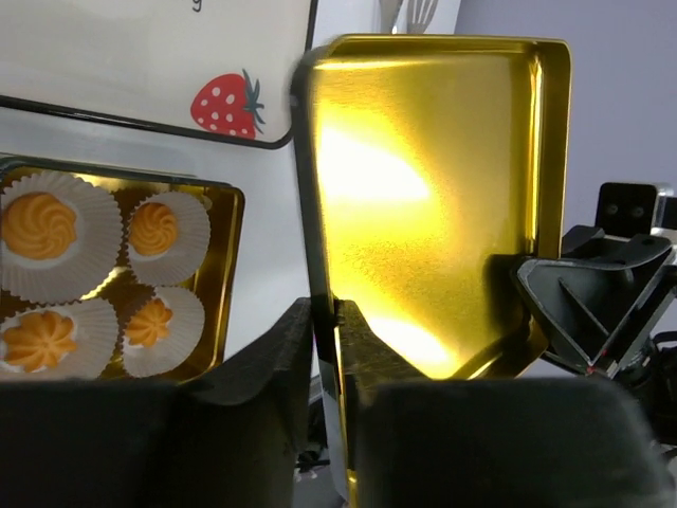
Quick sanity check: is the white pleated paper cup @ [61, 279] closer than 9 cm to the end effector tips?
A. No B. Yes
A
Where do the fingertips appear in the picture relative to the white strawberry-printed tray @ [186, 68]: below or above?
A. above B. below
B
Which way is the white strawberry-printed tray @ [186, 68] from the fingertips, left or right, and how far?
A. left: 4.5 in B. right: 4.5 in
A
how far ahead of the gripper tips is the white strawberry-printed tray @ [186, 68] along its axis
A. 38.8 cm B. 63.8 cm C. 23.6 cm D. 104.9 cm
C
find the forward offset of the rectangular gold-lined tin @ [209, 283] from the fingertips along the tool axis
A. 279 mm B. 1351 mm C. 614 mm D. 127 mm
D
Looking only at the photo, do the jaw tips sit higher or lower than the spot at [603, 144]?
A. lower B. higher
A
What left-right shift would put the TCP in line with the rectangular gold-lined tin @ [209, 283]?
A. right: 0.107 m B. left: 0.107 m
B
